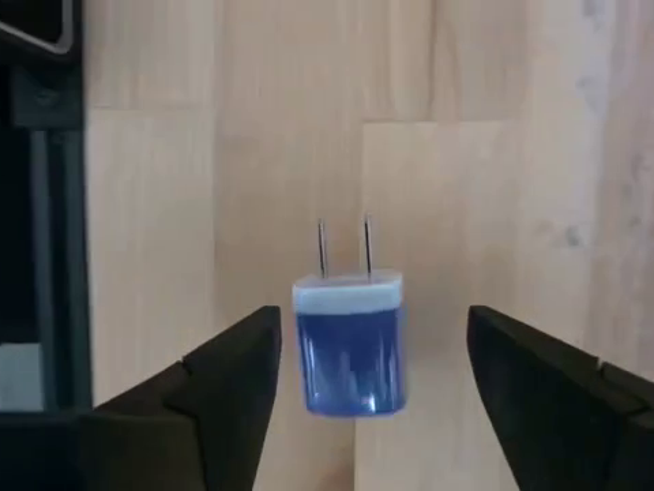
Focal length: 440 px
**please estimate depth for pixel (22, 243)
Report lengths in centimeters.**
approximately 15.1 centimeters

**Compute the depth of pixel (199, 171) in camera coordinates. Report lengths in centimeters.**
approximately 14.1 centimeters

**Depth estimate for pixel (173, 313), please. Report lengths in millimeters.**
approximately 146 millimeters

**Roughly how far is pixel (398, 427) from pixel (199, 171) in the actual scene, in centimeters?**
approximately 10.3 centimeters

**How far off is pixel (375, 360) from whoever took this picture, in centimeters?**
approximately 10.9 centimeters

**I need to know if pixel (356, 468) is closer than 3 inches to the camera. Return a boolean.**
false

